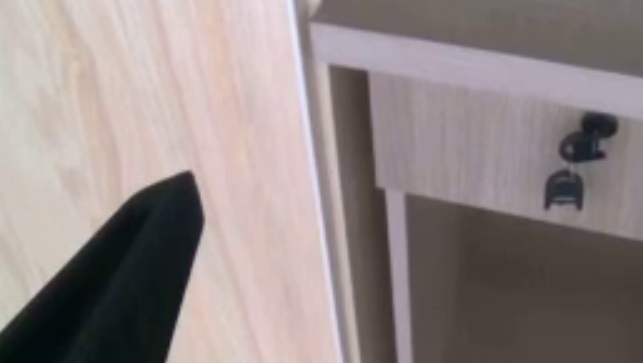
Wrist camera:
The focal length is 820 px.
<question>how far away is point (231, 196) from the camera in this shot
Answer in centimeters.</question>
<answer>63.8</answer>
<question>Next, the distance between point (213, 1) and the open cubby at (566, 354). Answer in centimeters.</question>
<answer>65.7</answer>
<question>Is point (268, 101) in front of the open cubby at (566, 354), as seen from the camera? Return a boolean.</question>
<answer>True</answer>
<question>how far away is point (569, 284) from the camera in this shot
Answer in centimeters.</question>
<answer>102.7</answer>
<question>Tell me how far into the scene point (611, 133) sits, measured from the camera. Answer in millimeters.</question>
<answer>483</answer>
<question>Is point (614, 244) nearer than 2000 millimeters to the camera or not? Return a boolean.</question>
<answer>True</answer>
